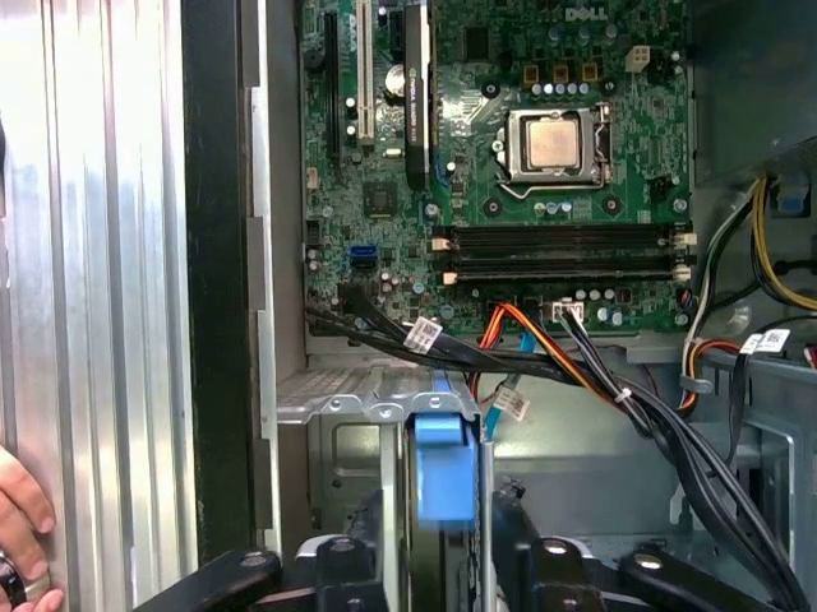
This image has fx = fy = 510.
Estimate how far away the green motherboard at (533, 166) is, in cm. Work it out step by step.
True size ≈ 24.5 cm
Endpoints: (304, 168), (688, 165)
Size in the image = √((688 - 304)² + (168 - 165)²) = 384 px
Depth = focal length × true size / size in the image = 510 × 24.5 / 384 = 32.5 cm
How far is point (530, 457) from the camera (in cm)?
34.2
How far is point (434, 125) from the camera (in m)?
0.254
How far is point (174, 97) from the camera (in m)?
0.337
